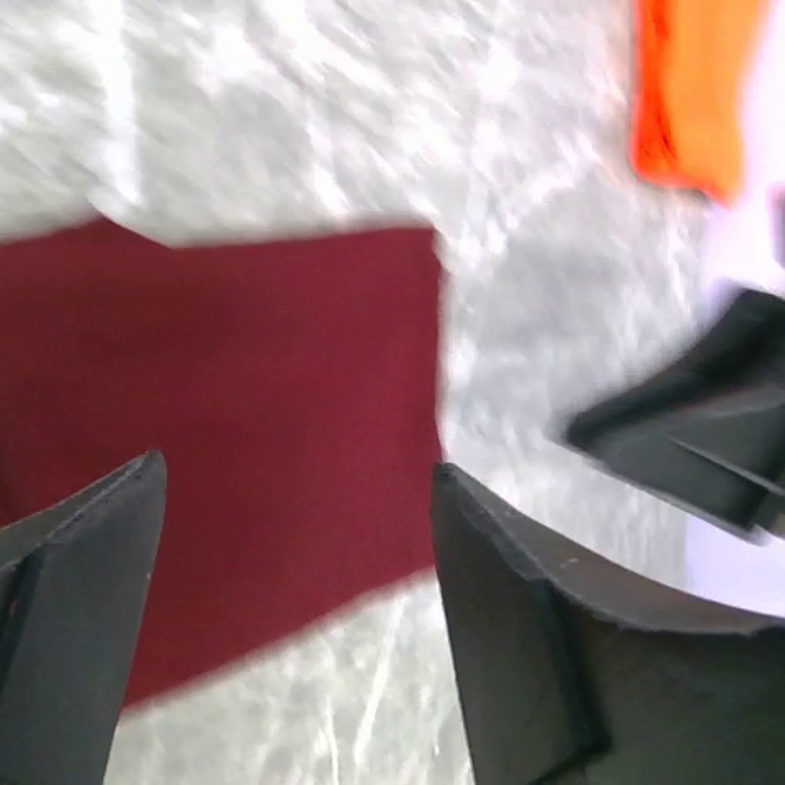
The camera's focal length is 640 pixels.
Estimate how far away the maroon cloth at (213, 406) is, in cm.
33.3
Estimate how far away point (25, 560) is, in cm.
8.6
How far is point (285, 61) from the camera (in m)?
0.32
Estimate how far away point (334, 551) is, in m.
0.36
